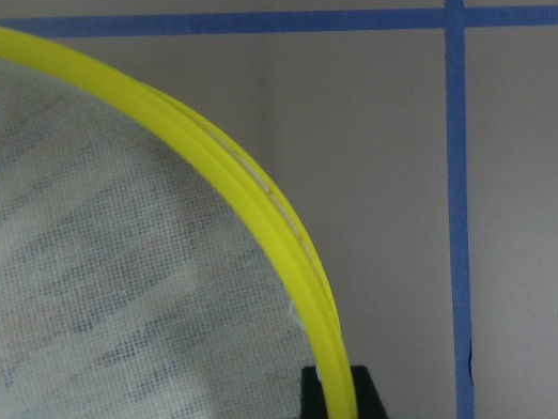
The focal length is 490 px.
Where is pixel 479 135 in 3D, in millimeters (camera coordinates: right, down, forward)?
(103, -38, 250)

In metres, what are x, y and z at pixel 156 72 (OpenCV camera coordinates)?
(-0.060, -0.068, 0.247)

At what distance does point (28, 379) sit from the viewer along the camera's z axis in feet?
0.524

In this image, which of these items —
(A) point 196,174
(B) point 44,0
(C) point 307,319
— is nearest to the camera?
(C) point 307,319

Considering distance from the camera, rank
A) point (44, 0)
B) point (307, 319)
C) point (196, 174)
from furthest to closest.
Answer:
point (44, 0)
point (196, 174)
point (307, 319)

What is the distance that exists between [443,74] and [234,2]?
0.360 ft

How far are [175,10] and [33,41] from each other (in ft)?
0.457

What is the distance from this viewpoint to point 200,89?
248 mm

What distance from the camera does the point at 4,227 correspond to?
0.505 feet

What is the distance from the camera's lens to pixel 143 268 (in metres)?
0.154

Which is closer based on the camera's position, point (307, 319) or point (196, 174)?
point (307, 319)

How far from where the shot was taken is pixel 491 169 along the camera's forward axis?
0.251 meters

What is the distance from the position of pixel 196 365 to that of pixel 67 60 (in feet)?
0.316

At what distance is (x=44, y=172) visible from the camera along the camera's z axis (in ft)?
0.495

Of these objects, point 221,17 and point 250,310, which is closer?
point 250,310

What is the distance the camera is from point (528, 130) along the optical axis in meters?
0.249

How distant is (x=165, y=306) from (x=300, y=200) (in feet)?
0.371

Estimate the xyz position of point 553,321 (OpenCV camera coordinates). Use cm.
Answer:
(14.8, 6.0, 25.9)

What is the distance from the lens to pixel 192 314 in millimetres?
156

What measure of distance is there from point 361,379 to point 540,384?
0.564 ft

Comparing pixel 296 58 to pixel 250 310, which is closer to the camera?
pixel 250 310

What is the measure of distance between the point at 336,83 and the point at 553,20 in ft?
0.378

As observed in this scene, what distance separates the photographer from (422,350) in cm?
26.0
